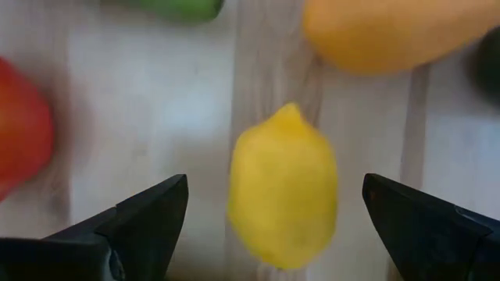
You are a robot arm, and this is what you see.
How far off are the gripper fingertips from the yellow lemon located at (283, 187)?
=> approx. 0.4cm
